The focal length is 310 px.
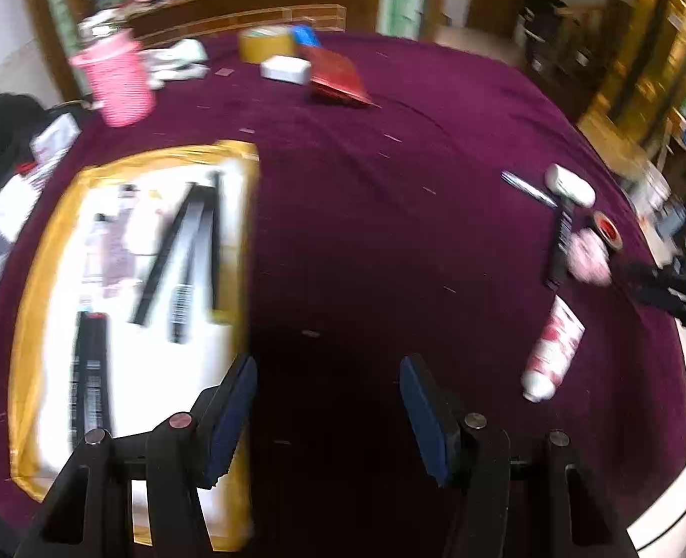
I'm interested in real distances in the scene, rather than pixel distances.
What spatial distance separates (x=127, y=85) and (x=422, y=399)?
47.1cm

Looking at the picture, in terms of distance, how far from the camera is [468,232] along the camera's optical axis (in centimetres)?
26.1

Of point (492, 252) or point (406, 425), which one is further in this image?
point (492, 252)

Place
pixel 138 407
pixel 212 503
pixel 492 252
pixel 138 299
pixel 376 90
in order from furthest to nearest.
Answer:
1. pixel 376 90
2. pixel 492 252
3. pixel 138 299
4. pixel 138 407
5. pixel 212 503

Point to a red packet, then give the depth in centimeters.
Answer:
(339, 77), 33.8 centimeters

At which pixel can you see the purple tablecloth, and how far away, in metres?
[374,205], 0.267 metres

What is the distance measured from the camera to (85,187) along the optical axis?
0.714 feet

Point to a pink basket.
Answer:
(117, 79)

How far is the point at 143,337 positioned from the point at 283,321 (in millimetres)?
107

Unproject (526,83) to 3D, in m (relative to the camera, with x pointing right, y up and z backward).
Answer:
(0.417, 0.434, -0.491)

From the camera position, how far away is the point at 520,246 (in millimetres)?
260

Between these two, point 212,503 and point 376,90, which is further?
point 376,90

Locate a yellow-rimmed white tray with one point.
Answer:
(32, 305)

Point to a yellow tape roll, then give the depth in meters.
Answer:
(267,45), 0.390 meters

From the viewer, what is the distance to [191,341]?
0.621 feet

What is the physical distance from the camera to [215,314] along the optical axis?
0.653ft

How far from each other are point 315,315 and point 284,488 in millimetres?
120

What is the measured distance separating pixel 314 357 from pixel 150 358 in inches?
4.64

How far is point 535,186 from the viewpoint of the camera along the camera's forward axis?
1.011 ft

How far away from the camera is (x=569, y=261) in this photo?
241 mm

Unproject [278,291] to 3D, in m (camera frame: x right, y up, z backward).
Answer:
(-0.047, -0.009, -0.220)

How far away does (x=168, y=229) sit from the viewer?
22.3 cm

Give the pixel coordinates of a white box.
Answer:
(285, 68)
